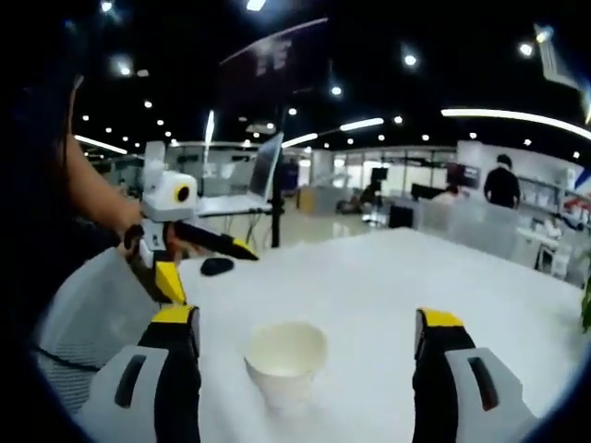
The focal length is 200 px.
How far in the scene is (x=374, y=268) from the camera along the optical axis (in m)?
0.56

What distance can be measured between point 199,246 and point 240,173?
640.9cm

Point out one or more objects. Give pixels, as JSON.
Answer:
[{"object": "laptop", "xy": [259, 170]}]

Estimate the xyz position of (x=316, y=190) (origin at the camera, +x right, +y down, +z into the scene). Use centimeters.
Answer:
(33.4, -95.4, 550.4)

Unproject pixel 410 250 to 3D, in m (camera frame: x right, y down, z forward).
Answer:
(0.442, 0.111, 0.727)

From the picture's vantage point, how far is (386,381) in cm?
18.4

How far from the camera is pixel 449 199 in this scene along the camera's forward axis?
5.785ft

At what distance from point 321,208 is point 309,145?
6.812 ft

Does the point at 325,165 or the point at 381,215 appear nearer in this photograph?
the point at 381,215

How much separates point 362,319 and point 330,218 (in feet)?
16.86

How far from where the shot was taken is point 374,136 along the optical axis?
5.44 meters

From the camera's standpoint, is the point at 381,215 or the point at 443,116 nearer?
the point at 443,116

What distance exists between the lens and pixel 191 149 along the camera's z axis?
5.52m

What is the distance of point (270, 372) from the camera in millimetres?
112

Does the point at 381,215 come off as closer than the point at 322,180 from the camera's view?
Yes

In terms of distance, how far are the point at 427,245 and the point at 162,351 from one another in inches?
39.51

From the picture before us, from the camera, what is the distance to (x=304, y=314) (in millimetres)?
345

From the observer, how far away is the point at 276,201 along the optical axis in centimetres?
79.3
